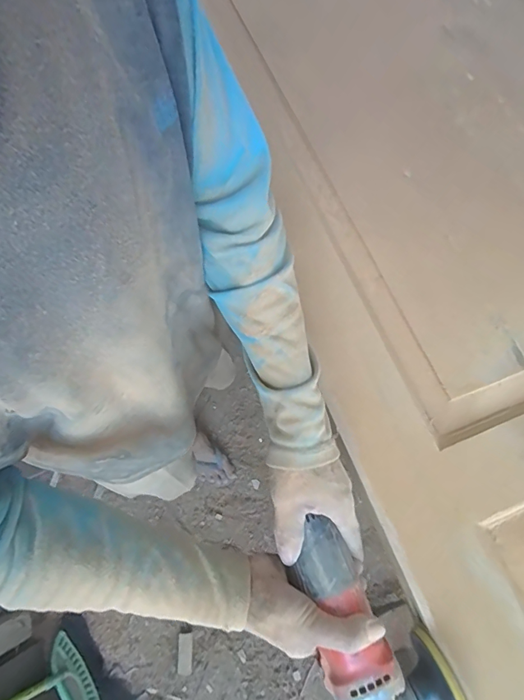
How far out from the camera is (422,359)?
0.498m

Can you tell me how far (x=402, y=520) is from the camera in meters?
0.435

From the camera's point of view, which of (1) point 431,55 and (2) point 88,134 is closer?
(2) point 88,134

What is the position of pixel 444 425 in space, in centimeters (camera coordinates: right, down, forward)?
(20.5, 8.4, 47.3)

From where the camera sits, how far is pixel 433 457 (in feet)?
1.496

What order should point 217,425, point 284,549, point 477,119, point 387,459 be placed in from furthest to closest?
point 217,425 → point 477,119 → point 387,459 → point 284,549

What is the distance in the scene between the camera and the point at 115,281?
0.265 metres

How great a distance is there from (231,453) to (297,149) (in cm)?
94.7

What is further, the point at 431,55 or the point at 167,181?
the point at 431,55

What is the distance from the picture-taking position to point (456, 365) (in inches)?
19.41

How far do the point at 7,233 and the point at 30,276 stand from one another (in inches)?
1.14

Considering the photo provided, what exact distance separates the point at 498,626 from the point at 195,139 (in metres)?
0.513

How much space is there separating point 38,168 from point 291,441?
11.25 inches

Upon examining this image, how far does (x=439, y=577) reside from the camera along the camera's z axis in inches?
16.55

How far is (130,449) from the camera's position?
0.542 metres

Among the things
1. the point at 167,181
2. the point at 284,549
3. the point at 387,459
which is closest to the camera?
the point at 167,181

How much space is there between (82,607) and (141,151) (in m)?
0.360

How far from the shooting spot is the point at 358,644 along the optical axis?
36.3 centimetres

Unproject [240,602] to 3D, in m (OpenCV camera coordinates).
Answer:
(-0.019, 0.223, 0.372)

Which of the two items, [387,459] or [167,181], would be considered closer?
[167,181]

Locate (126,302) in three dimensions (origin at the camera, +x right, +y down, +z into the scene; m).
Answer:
(-0.093, -0.033, 0.289)

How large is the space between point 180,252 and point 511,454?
0.406 meters

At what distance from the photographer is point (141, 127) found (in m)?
0.231
